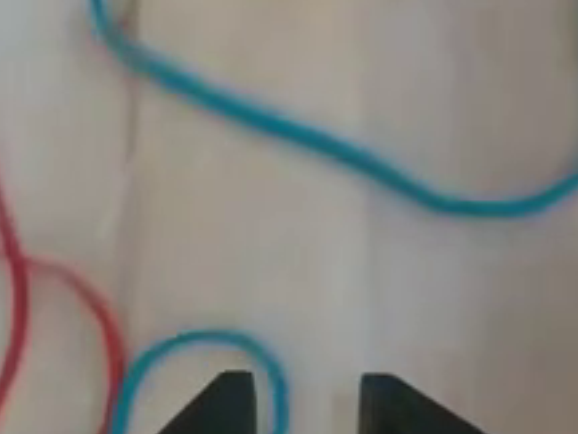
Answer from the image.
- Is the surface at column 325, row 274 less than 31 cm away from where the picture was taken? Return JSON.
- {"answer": true}
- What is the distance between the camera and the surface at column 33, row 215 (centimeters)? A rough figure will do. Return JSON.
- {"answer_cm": 17}
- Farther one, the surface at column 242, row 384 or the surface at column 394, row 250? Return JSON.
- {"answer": "surface at column 394, row 250"}
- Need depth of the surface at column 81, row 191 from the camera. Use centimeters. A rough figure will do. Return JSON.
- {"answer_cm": 17}
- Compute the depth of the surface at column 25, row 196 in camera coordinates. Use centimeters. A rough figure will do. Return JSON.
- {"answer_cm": 18}
